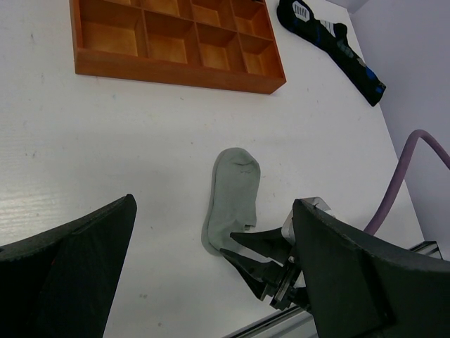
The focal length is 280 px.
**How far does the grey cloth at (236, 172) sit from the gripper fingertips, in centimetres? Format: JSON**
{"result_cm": 30.6}

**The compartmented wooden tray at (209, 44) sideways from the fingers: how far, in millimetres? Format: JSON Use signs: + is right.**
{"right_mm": -25}

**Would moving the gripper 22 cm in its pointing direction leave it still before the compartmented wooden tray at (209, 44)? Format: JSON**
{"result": true}

